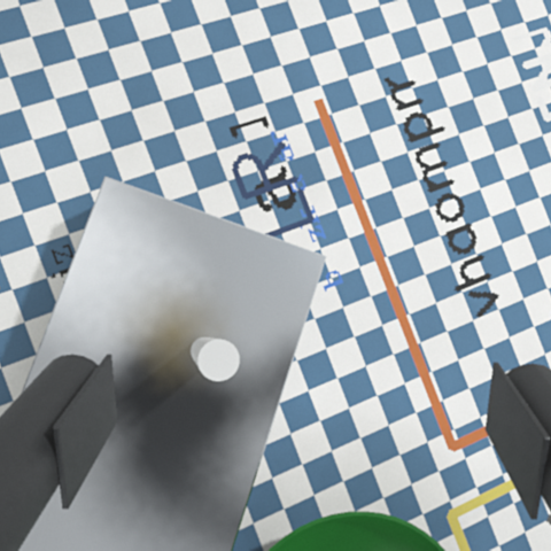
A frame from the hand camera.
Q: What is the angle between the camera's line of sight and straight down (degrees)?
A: 10
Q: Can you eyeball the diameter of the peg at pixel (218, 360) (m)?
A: 0.008
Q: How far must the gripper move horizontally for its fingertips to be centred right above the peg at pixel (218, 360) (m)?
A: 0.013
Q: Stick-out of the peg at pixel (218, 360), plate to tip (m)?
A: 0.063
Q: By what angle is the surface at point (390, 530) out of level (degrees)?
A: 47
